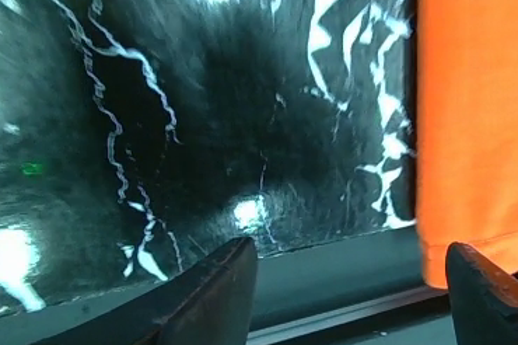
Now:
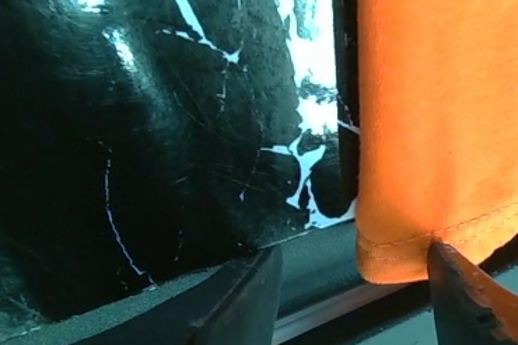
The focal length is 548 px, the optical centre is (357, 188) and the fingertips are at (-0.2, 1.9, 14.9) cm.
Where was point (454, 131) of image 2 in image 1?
[488, 162]
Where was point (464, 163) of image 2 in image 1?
[497, 188]
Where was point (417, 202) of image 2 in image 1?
[459, 216]
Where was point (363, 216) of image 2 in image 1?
[420, 222]
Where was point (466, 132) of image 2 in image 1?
[499, 164]
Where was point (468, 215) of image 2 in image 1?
[502, 230]
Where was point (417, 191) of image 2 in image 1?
[459, 207]
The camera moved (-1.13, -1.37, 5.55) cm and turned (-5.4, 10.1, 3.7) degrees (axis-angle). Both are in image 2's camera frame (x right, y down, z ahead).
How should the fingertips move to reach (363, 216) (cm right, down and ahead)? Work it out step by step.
Match in image 1: (420, 222)
Lens distortion: small
Corrected for the turn = (420, 222) rotated by (5.4, -10.1, -3.7) degrees = (323, 169)
Disparity in y = 169 - 216 = -47 px
Pixels from centre = 169 - 188 = -19 px
Depth = (focal length × move down - pixels from centre × move ahead) / disparity = (548 × (-1.37) - (-19) × 5.55) / (-47) = (-750.76 - (-105.45)) / (-47) = -645.31 / (-47) = 13.7 cm
Right of the camera = (x - centre x) × depth / focal length = (363 - 357) × 13.7 / 548 = 0.1 cm
Down from the camera = (y - centre y) × depth / focal length = (216 - 188) × 13.7 / 548 = 0.7 cm
Offset = (right, down, depth) - fingertips = (0.1, 0.7, 13.7) - (-0.2, 1.9, 14.9) = (0.3, -1.2, -1.2) cm
Is that point where the fingertips would close? maybe
